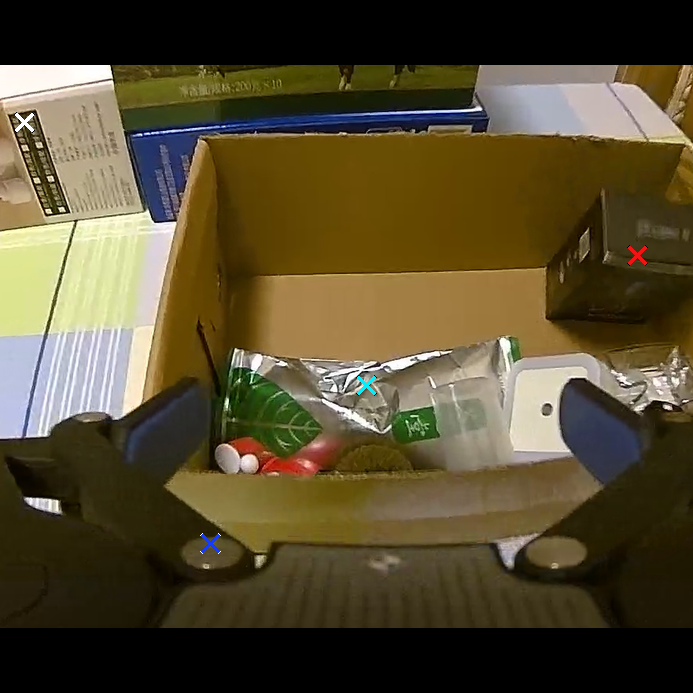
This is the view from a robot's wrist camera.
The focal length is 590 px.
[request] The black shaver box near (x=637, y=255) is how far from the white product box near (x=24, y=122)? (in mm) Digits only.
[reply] 439
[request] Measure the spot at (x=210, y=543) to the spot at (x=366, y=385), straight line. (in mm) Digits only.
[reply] 284
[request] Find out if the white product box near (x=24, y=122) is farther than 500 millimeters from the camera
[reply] Nope.
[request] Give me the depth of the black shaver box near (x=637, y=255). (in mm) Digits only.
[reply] 309
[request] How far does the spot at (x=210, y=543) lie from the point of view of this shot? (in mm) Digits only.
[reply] 68
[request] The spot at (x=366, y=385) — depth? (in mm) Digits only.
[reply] 350
